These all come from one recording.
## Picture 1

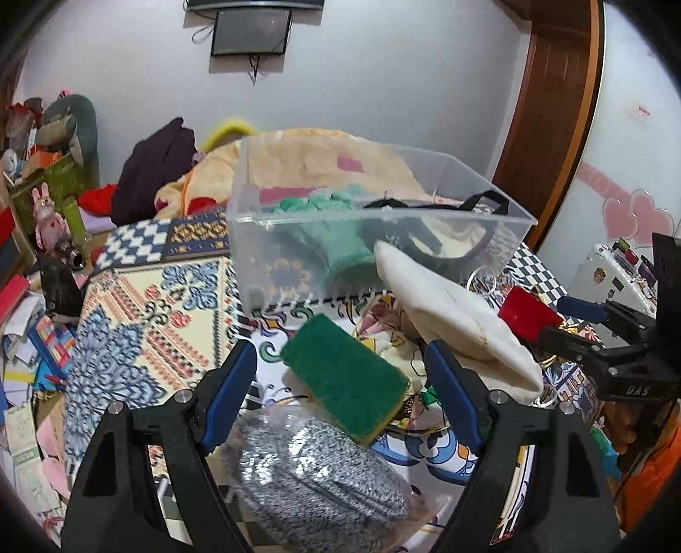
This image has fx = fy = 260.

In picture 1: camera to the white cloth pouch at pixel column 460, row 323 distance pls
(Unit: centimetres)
11.5
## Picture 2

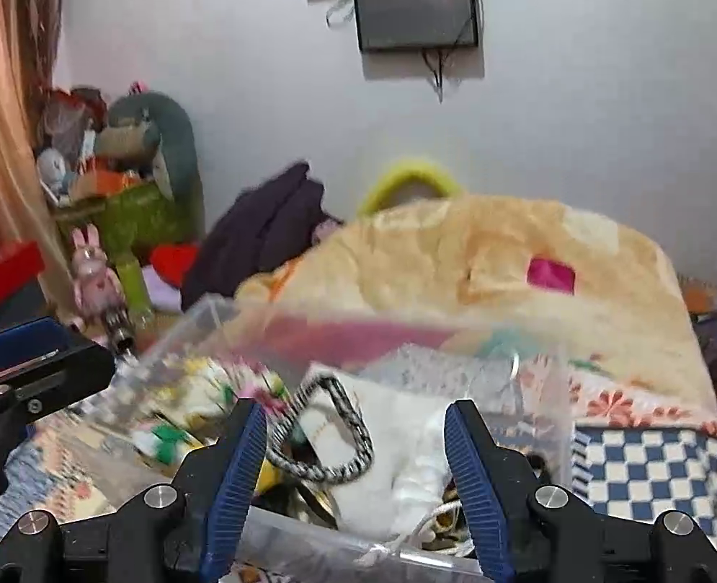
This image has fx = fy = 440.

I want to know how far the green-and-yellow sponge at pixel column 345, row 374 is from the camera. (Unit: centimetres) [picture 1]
11.3
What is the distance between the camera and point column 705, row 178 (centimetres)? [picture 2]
120.9
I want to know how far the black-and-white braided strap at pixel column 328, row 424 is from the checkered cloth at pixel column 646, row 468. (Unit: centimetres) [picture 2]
20.5
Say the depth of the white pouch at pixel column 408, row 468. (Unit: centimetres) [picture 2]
17.8
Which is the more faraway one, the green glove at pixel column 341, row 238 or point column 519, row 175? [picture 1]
point column 519, row 175
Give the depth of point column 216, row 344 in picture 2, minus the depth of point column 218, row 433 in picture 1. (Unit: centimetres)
27.1
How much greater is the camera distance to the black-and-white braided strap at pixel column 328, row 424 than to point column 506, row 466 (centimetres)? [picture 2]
11.8
